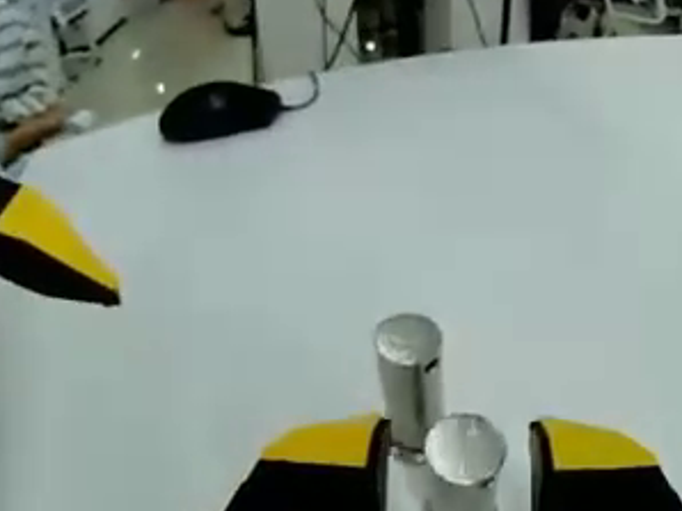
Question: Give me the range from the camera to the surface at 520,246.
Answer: The camera is 0.248 metres from the surface at 520,246.

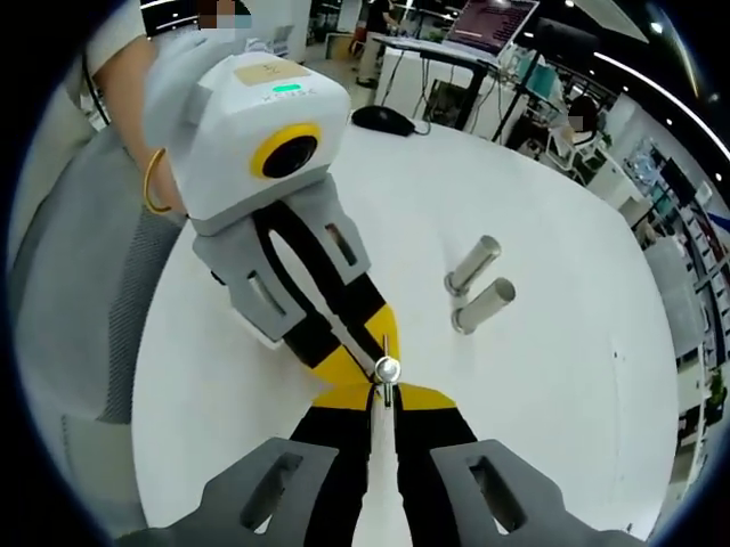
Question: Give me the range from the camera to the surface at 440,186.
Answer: The camera is 0.303 metres from the surface at 440,186.

